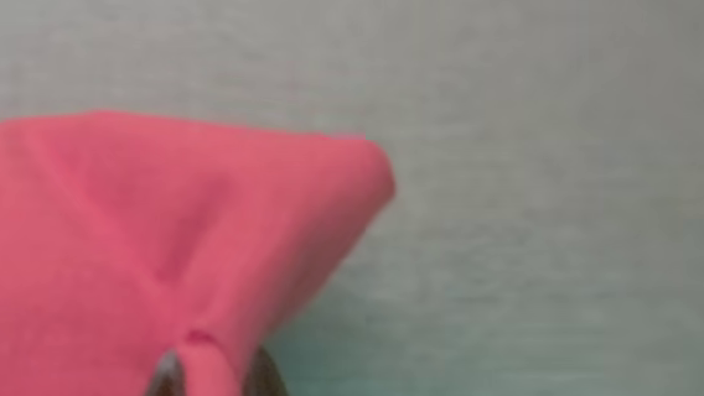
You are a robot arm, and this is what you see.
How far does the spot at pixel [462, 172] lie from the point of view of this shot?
17.9 centimetres
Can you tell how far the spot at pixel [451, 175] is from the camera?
17.8 centimetres
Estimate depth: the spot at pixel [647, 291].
15.3 centimetres
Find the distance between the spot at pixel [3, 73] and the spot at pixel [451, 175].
16.5 centimetres
